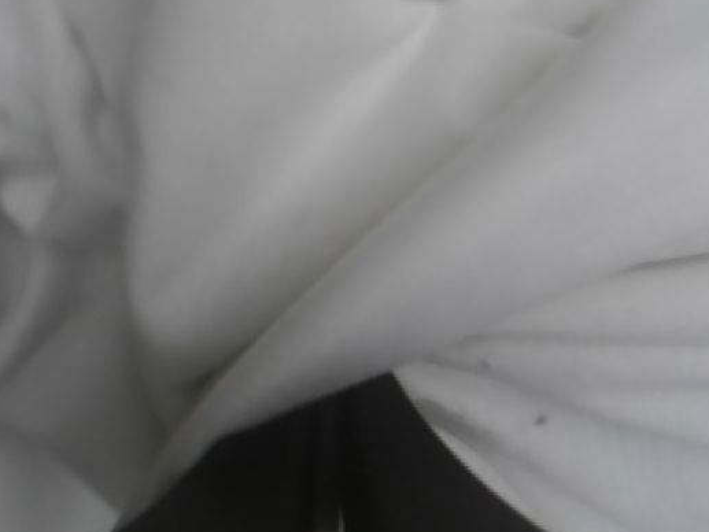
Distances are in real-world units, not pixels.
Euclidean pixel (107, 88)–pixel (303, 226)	43 mm
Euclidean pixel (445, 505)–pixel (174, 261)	65 mm
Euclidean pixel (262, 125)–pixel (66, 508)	87 mm
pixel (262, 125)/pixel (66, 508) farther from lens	pixel (66, 508)
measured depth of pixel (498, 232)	111 mm
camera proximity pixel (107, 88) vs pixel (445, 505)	pixel (445, 505)
